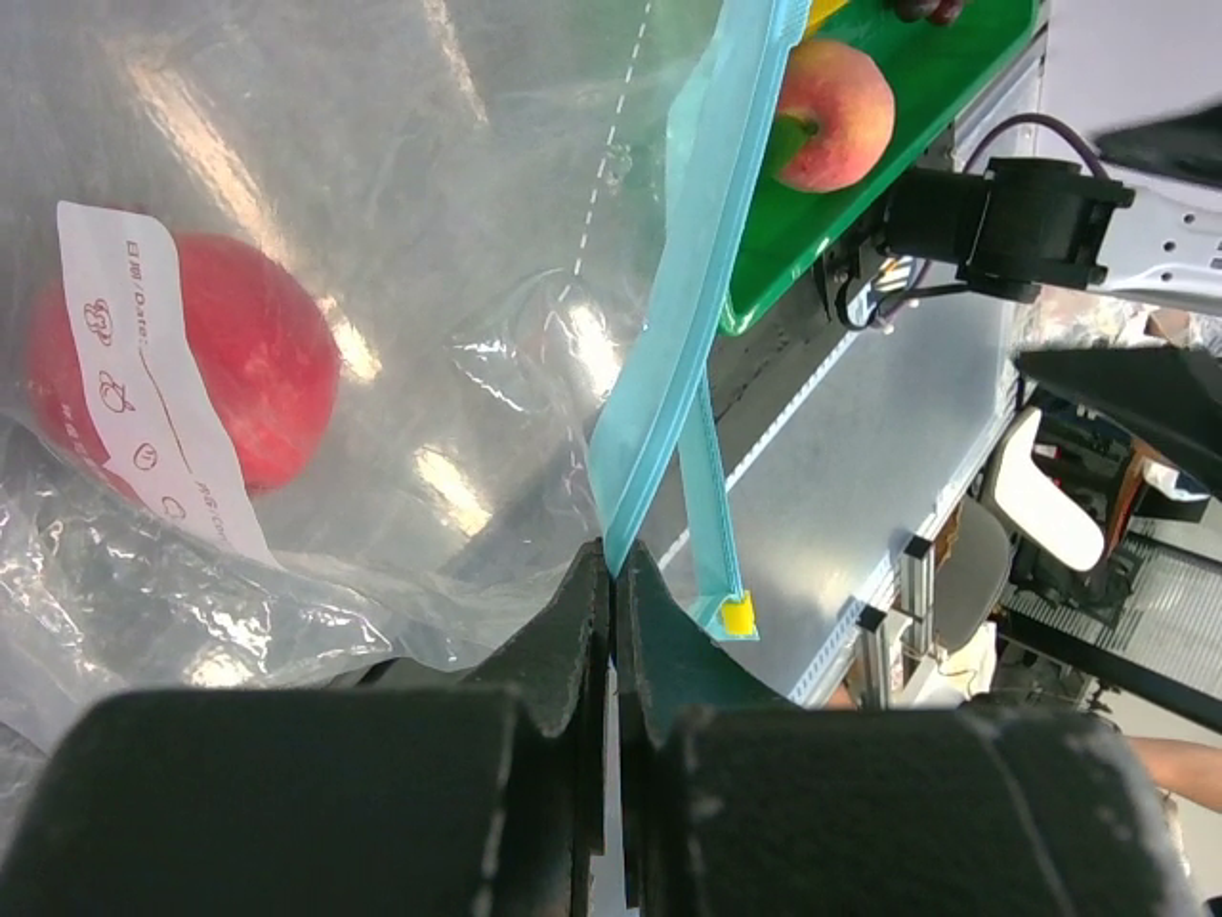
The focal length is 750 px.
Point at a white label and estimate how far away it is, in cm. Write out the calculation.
Pixel: (155, 419)
Edges: (89, 408), (198, 374)
Apparent span = √((198 − 89)² + (408 − 374)²) = 114 px
Actual span ≈ 3.0 cm
Depth = focal length × actual span / apparent span = 750 × 3.0 / 114 = 19.7 cm
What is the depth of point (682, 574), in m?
0.512
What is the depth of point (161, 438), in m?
0.199
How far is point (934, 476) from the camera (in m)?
0.886
